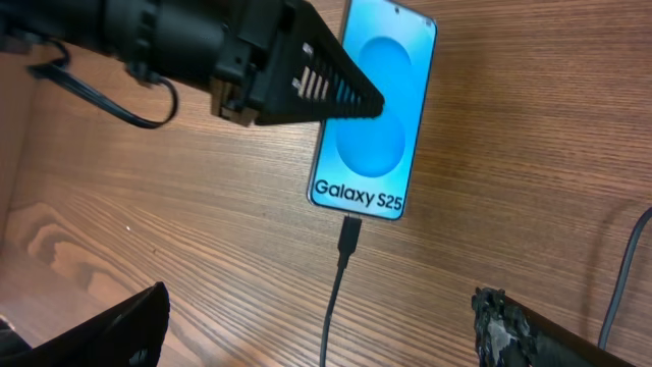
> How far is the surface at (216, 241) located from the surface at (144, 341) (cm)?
31.8 cm.
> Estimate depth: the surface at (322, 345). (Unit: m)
0.310 m.
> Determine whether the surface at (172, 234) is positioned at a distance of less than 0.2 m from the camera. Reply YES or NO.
NO.
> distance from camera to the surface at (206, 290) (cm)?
38.8 cm.
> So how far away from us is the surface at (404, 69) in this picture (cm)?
22.5 cm.
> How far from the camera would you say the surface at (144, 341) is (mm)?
82 mm.
